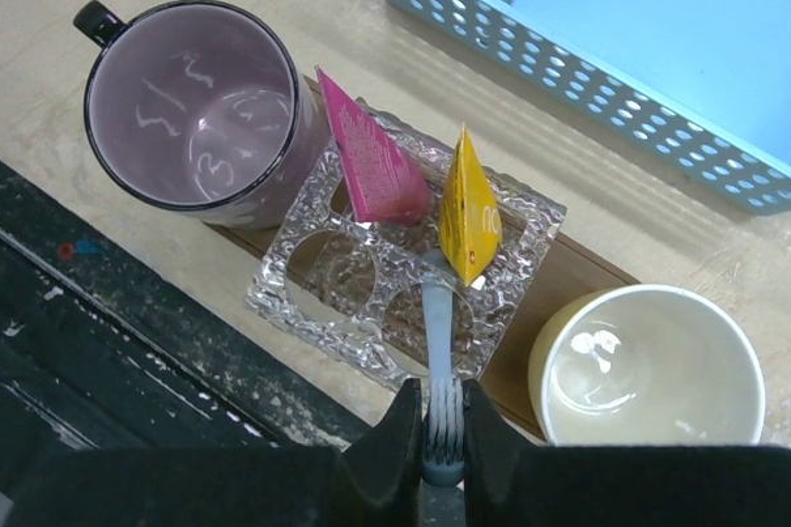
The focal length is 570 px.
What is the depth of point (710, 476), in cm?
3.3
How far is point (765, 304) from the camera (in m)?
0.332
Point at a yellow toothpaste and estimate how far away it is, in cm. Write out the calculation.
Location: (467, 208)
Opposite edges: (470, 135), (470, 285)
Span in pixels = 285 − 135 = 150 px
Physical span ≈ 4.3 cm
Depth = focal length × physical span ÷ span in pixels = 570 × 4.3 ÷ 150 = 16.3 cm
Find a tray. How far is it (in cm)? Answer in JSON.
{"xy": [582, 270], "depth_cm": 30.9}
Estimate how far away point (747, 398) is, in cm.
20.4
